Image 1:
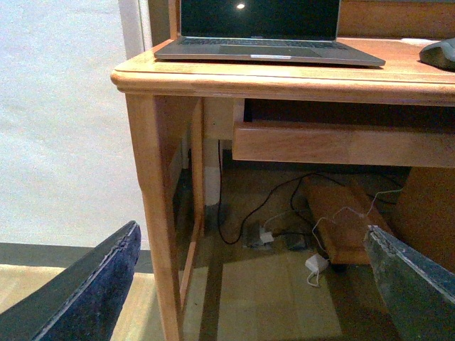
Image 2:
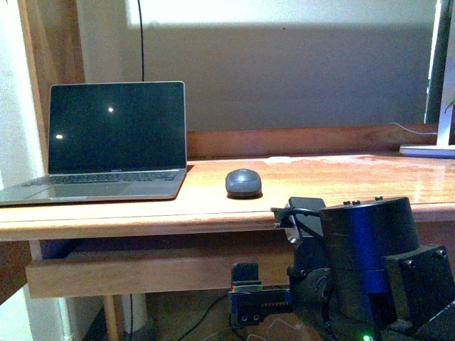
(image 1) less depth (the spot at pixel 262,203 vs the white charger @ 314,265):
the white charger @ 314,265
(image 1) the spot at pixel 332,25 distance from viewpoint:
513mm
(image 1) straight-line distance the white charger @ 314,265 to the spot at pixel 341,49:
802mm
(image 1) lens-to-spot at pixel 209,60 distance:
367mm
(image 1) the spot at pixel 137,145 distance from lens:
375mm
